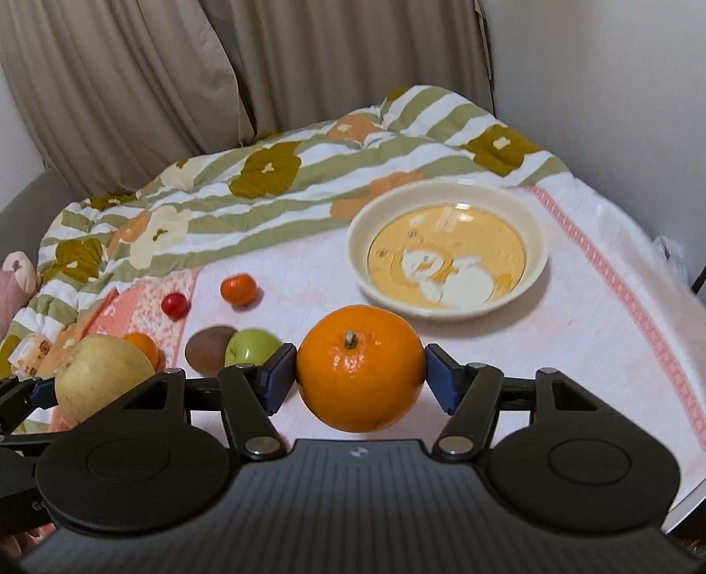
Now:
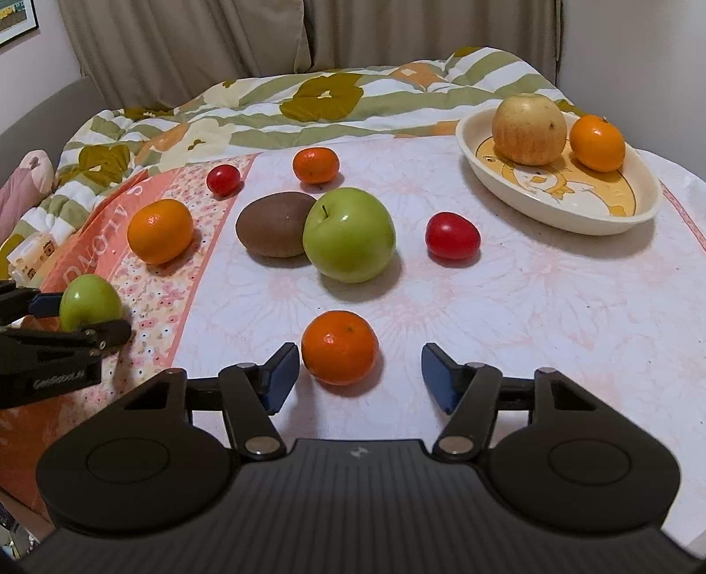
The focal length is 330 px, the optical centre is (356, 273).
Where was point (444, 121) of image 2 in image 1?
[377, 178]
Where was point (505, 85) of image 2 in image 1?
[437, 122]
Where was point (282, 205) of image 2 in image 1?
[211, 339]
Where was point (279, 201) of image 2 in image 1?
[210, 335]
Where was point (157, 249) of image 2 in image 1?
hidden
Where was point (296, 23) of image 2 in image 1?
[233, 96]
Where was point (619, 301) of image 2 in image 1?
hidden
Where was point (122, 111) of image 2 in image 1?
[88, 202]
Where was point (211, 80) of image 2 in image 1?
[165, 161]
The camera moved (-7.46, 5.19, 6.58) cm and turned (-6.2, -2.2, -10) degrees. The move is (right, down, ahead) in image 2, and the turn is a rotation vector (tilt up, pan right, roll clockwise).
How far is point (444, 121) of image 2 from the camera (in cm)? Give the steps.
Match in image 1: (377, 178)
Lens distortion: too large to triangulate
Estimated depth ≈ 69.6 cm
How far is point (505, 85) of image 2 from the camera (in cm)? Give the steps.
Match in image 1: (437, 122)
Lens distortion: too large to triangulate
Estimated depth ≈ 81.6 cm
